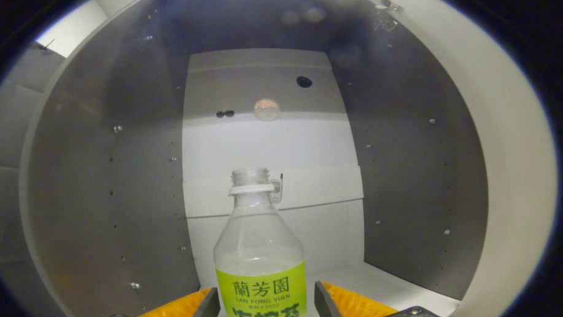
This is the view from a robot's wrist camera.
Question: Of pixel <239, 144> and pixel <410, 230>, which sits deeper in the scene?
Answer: pixel <239, 144>

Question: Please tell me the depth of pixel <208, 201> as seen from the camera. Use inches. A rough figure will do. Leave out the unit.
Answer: 13

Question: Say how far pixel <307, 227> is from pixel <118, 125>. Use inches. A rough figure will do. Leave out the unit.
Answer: 14

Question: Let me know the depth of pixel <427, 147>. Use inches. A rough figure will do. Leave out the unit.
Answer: 9

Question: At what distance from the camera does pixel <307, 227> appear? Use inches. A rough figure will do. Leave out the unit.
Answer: 14

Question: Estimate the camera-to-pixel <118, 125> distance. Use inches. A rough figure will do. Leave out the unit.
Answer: 5

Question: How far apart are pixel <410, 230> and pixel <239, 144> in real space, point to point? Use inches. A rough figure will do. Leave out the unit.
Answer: 14

